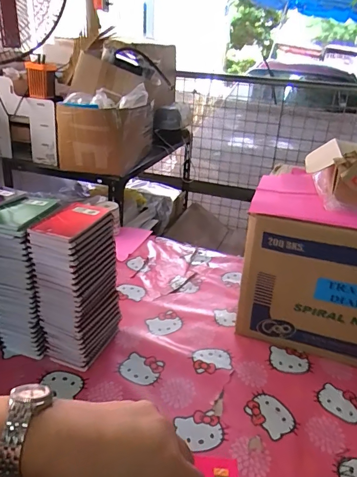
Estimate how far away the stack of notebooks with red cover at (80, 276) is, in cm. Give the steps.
Edge pixels: (70, 203), (82, 370)
Physical size ≈ 31.4 cm
Size in pixels = √((82 - 70)² + (370 - 203)²) = 167 px
Focal length ≈ 380 px
Depth = focal length · physical size / size in pixels = 380 · 31.4 / 167 = 71.4 cm
